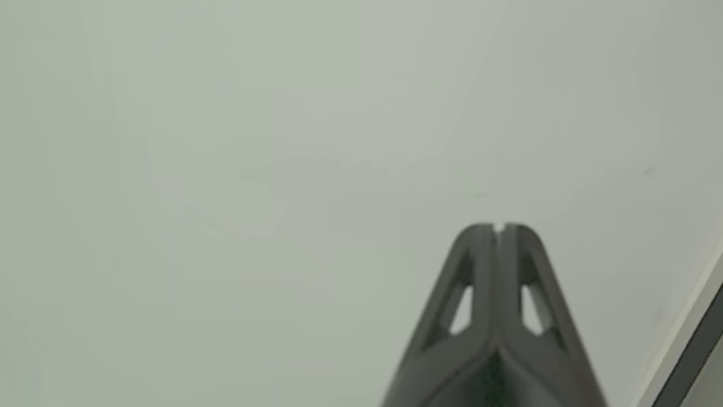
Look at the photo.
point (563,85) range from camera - 0.681 m
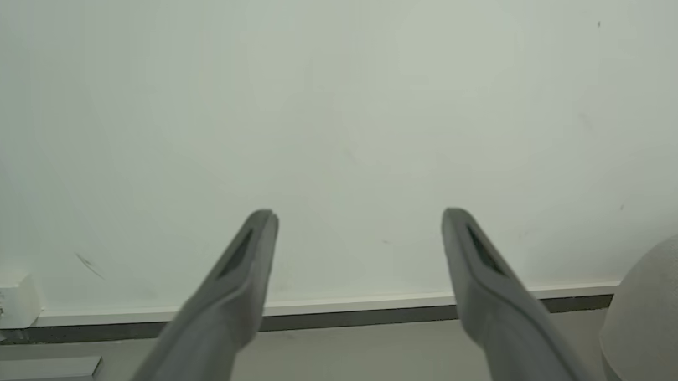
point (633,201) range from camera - 0.786 m
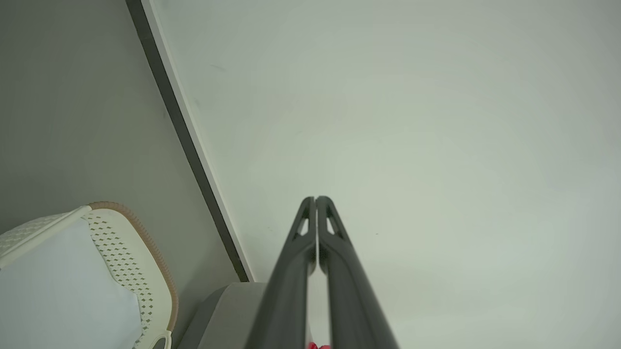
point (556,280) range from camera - 0.859 m
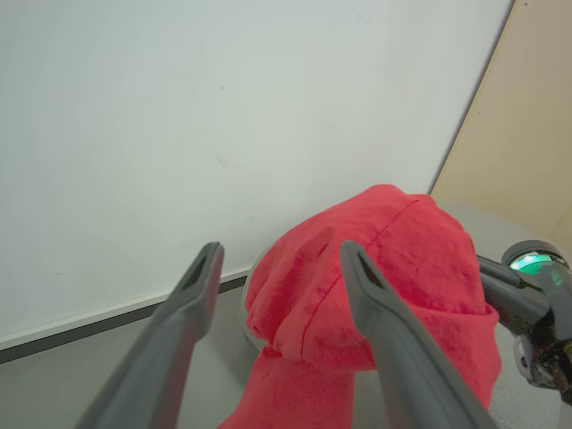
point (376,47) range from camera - 0.893 m
